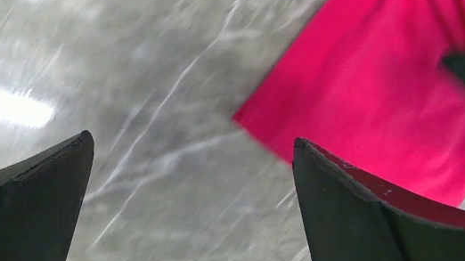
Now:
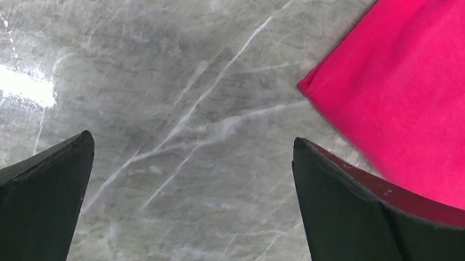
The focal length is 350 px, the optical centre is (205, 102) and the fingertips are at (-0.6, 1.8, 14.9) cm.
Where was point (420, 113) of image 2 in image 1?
[353, 134]
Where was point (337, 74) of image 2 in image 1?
[268, 103]
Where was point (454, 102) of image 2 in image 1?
[387, 121]
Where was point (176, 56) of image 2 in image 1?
[109, 103]
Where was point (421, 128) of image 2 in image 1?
[357, 148]
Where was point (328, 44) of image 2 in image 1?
[257, 76]
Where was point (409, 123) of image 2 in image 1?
[344, 144]
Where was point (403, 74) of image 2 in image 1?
[332, 99]
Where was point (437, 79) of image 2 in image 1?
[367, 101]
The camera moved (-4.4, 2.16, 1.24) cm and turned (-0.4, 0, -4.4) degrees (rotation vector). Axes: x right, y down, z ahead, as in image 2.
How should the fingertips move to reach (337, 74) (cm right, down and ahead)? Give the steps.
Match in image 1: (268, 103)
Lens distortion: small
Corrected for the turn = (268, 103) rotated by (0.4, 0, 4.4) degrees = (268, 105)
Disparity in x = 268 - 337 = -69 px
Pixels from centre = 268 - 205 = 63 px
Depth = (focal length · move right - pixels from centre · move ahead) / disparity = (350 · (-4.4) - 63 · 1.24) / (-69) = (-1540 - 78.12) / (-69) = -1618.12 / (-69) = 23.5 cm
Right of the camera = (x - centre x) · depth / focal length = (337 - 205) · 23.5 / 350 = 8.9 cm
Down from the camera = (y - centre y) · depth / focal length = (74 - 102) · 23.5 / 350 = -1.9 cm
From the fingertips = (right, down, depth) - fingertips = (8.9, -1.9, 23.5) - (-0.6, 1.8, 14.9) = (9.5, -3.7, 8.6) cm
Between the fingers? no
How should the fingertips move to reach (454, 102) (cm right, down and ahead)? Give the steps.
Match in image 1: (387, 121)
Lens distortion: small
Corrected for the turn = (387, 121) rotated by (0.4, 0, 4.4) degrees = (385, 132)
Disparity in x = 385 - 454 = -69 px
Pixels from centre = 385 - 205 = 180 px
Depth = (focal length · move right - pixels from centre · move ahead) / disparity = (350 · (-4.4) - 180 · 1.24) / (-69) = (-1540 - 223.2) / (-69) = -1763.2 / (-69) = 25.6 cm
Right of the camera ≈ 18.5 cm
Down from the camera ≈ 0.0 cm
From the fingertips = (right, down, depth) - fingertips = (18.5, 0.0, 25.6) - (-0.6, 1.8, 14.9) = (19.1, -1.8, 10.7) cm
Between the fingers? no
